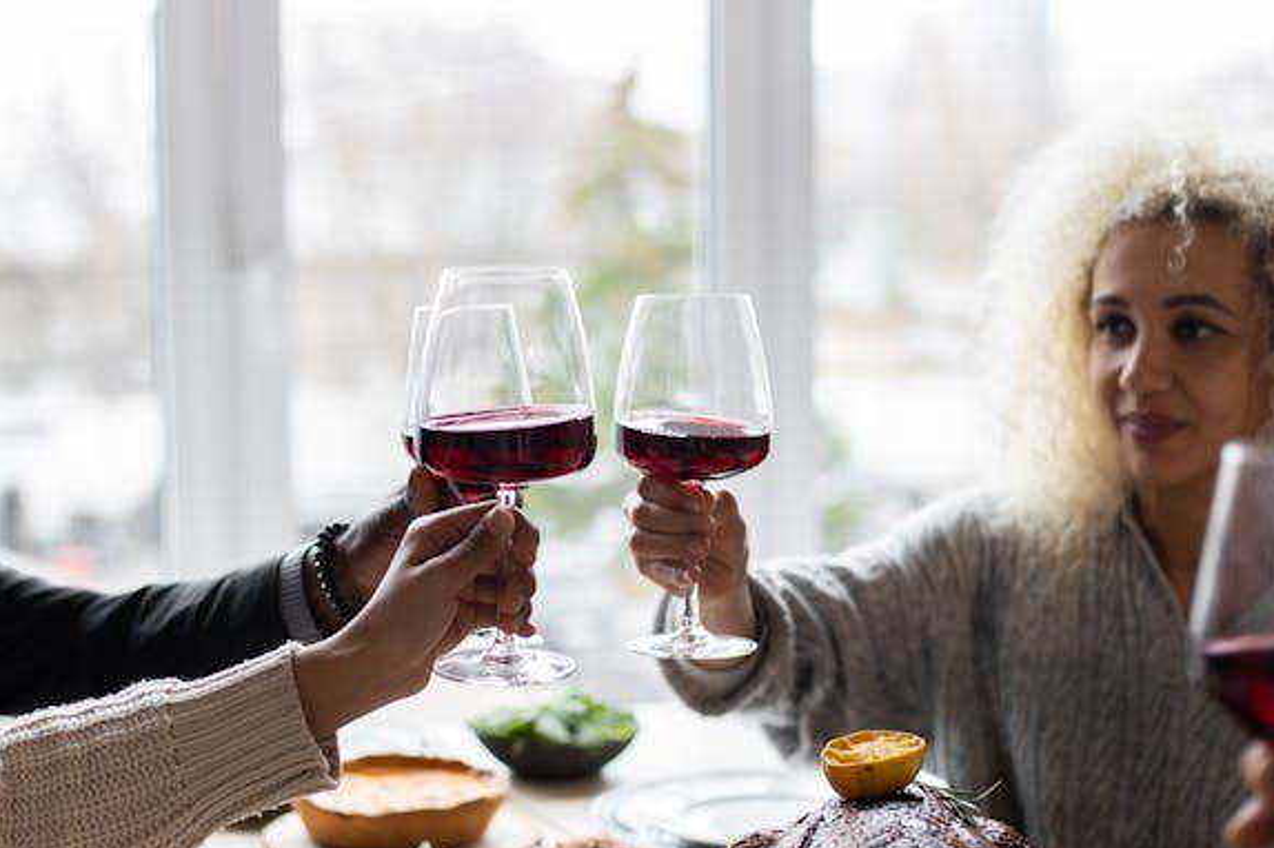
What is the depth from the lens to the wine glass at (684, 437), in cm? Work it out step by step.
Opposite edges: (693, 292), (693, 661)
Actual span across the line of sight ≈ 31.8 cm
Apparent span = 661 - 292 = 369 px
Focal length ≈ 1860 px
Depth = focal length × actual span / apparent span = 1860 × 31.8 / 369 = 160.3 cm
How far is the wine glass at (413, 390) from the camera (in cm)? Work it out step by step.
Opposite edges: (415, 307), (476, 501)
Actual span across the line of sight ≈ 17.6 cm
Apparent span = √((476 - 415)² + (501 - 307)²) = 203 px
Depth = focal length × actual span / apparent span = 1860 × 17.6 / 203 = 161.3 cm
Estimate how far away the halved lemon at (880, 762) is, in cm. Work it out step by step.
Opposite edges: (820, 760), (925, 760)
Actual span across the line of sight ≈ 7.5 cm
Apparent span = 925 - 820 = 105 px
Depth = focal length × actual span / apparent span = 1860 × 7.5 / 105 = 132.9 cm
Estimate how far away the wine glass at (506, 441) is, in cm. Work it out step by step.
Opposite edges: (503, 268), (503, 685)
Actual span across the line of sight ≈ 33.1 cm
Apparent span = 685 - 268 = 417 px
Depth = focal length × actual span / apparent span = 1860 × 33.1 / 417 = 147.6 cm
